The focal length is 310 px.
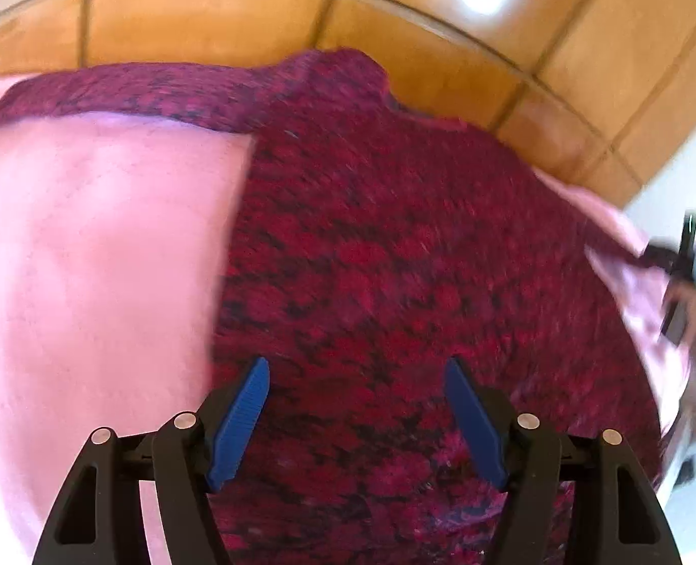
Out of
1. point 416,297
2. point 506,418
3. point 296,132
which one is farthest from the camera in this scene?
point 296,132

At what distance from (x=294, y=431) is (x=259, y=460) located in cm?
2.0

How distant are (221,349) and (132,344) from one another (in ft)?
0.14

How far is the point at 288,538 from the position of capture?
3.49 inches

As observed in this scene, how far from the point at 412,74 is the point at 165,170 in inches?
16.00

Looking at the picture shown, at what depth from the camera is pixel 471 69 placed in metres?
0.39

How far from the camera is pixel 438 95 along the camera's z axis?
0.43 metres

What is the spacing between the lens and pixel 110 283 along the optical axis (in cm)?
12.0

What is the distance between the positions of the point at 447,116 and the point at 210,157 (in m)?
0.43

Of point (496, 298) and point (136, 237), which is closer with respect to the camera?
point (136, 237)

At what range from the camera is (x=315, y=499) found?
10.3cm

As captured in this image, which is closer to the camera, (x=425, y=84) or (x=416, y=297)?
(x=416, y=297)

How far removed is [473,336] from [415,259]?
0.06m

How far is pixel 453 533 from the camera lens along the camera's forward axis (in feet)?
0.34

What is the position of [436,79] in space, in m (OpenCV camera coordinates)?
(0.140, -0.327, 0.407)

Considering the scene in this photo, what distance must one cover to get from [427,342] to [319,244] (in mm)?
83

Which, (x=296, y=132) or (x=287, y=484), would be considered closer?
(x=287, y=484)

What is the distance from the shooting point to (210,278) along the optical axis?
14.3 cm

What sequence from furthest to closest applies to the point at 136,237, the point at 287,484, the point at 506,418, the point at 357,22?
the point at 357,22 > the point at 136,237 > the point at 287,484 > the point at 506,418

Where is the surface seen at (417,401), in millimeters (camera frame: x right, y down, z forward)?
(34, 59, 142)

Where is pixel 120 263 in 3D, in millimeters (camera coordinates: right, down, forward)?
(-116, -9, 127)

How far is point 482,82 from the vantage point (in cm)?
40.8

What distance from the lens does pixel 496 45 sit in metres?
0.35
